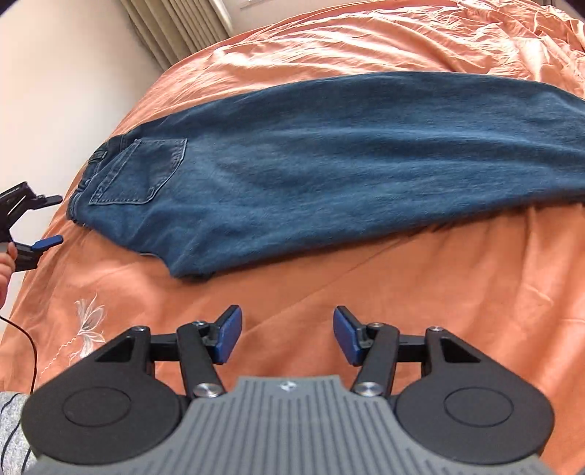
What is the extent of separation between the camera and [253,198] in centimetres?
22.1

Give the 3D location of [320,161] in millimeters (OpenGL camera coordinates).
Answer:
(24, 74, -229)

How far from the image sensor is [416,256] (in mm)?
150

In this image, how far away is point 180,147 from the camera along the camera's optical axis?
1.035ft

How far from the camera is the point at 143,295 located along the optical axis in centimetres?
19.4

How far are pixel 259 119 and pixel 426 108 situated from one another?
0.18 meters

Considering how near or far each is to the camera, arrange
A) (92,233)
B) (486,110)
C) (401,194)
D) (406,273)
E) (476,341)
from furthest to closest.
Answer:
(92,233), (486,110), (401,194), (406,273), (476,341)

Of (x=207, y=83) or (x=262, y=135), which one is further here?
(x=207, y=83)

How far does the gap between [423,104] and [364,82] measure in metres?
0.07

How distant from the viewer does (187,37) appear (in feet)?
3.63

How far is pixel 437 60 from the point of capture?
0.28 m

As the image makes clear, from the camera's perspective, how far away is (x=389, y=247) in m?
0.16

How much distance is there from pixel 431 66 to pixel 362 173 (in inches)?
9.43

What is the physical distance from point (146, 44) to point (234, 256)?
5.614 ft

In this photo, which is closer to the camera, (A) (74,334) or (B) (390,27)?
(A) (74,334)

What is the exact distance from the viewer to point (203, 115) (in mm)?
319

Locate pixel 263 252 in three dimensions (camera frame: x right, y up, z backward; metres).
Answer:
(-0.019, -0.004, -0.181)

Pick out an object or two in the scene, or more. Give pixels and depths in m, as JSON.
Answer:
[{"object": "back pocket", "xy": [143, 171], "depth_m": 0.312}, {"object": "orange bedsheet", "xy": [438, 292], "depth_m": 0.134}]
